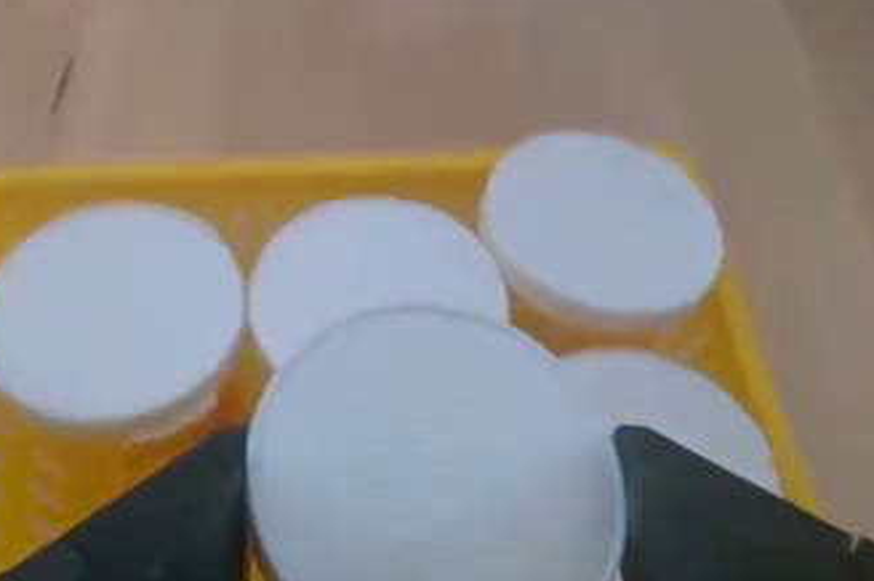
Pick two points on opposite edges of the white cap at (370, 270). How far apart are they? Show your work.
True size: about 4.1 cm
Edge pixels: (250, 295), (483, 248)
Size in the image = sqrt((483 - 250)^2 + (295 - 248)^2) = 238 px
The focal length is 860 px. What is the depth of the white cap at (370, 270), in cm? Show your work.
Depth = focal length * true size / size in the image = 860 * 4.1 / 238 = 14.8 cm
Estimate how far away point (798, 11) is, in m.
0.282
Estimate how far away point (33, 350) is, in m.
0.137
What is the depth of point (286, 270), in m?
0.149
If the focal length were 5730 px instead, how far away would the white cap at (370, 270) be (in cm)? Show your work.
Depth = focal length * true size / size in the image = 5730 * 4.1 / 238 = 98.7 cm
